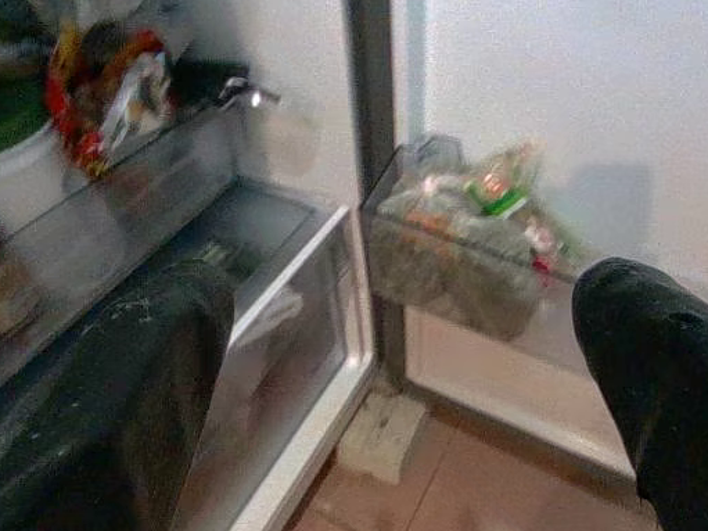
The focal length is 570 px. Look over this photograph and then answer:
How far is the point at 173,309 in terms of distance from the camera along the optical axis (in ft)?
0.250

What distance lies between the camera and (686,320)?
0.075m

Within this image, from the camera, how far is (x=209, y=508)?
602 mm

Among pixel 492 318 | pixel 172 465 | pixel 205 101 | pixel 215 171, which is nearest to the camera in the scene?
pixel 172 465

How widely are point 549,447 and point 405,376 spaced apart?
8.03 inches

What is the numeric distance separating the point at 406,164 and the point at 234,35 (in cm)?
20.2

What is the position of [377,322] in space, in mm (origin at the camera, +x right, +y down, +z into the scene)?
(31, 74, 743)

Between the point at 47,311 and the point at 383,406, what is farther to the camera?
the point at 383,406

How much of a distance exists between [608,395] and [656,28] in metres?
0.336

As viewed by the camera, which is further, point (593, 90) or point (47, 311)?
point (47, 311)

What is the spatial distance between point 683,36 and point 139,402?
0.386 meters

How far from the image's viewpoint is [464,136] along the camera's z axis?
0.464m

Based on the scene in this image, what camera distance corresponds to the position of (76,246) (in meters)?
0.484

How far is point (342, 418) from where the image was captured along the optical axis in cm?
77.8

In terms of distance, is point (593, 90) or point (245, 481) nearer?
point (593, 90)

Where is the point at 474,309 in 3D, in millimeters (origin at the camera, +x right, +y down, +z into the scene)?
(91, 33, 426)

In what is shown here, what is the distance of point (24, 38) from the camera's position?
0.456 meters

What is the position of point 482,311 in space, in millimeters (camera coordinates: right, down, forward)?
(96, 34, 421)

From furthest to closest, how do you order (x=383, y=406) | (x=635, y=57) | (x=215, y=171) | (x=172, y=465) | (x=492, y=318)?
1. (x=383, y=406)
2. (x=215, y=171)
3. (x=492, y=318)
4. (x=635, y=57)
5. (x=172, y=465)

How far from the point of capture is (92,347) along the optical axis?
0.069 metres

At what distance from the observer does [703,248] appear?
41.4 cm

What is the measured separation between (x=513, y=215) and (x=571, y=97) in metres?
0.094

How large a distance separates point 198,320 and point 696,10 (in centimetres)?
36.6
